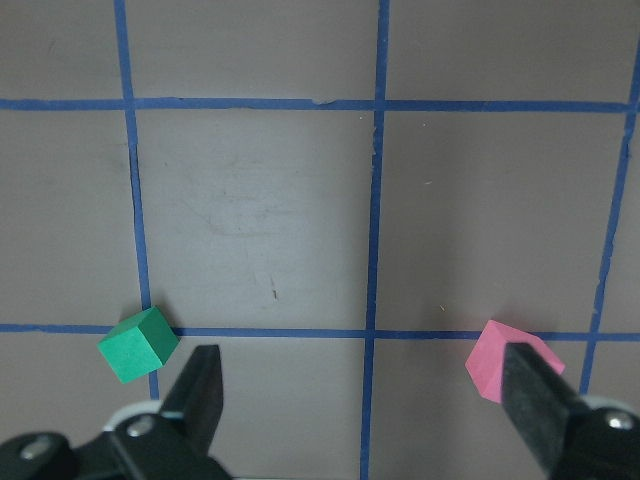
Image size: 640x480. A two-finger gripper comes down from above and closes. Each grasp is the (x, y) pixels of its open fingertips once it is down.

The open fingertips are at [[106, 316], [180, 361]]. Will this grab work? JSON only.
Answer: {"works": true}

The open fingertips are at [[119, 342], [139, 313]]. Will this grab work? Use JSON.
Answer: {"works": false, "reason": "too_narrow"}

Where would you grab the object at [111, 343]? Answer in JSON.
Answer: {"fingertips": [[127, 307], [156, 372]]}

